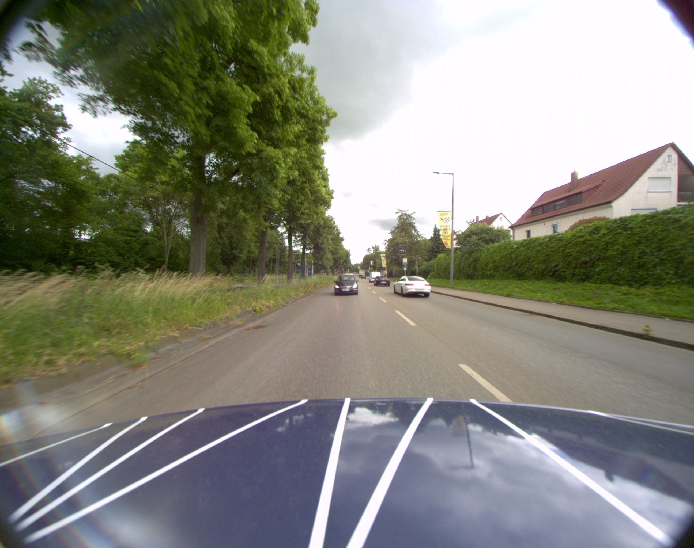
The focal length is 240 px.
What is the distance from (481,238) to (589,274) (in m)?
11.7

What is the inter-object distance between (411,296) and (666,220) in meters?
10.3

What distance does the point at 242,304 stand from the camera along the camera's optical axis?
8571 mm

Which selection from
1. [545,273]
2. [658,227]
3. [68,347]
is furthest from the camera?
[545,273]

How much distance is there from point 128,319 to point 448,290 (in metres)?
21.4

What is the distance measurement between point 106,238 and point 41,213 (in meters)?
3.76

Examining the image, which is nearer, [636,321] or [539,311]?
[636,321]

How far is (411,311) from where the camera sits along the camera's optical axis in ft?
35.1

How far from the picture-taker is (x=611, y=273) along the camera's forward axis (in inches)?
430

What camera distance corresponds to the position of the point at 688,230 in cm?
836

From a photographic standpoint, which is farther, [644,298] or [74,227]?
[74,227]

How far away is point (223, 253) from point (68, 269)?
760 inches

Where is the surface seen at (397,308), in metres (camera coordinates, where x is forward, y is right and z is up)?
(11.58, 2.33, -1.49)

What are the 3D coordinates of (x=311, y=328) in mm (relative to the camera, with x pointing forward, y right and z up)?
(7556, -1131, -1620)

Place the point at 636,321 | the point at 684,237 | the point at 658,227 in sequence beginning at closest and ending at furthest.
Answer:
the point at 636,321 < the point at 684,237 < the point at 658,227

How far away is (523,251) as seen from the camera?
1637 centimetres

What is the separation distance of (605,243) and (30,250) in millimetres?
35021

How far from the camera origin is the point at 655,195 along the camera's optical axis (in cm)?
2087

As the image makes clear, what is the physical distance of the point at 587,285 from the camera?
11962 millimetres

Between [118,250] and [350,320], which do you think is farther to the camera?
[118,250]

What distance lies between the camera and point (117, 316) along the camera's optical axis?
4.98 meters

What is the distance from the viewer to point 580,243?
12288 millimetres

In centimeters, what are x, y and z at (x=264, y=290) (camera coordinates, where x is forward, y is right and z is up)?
(1312, -453, -76)
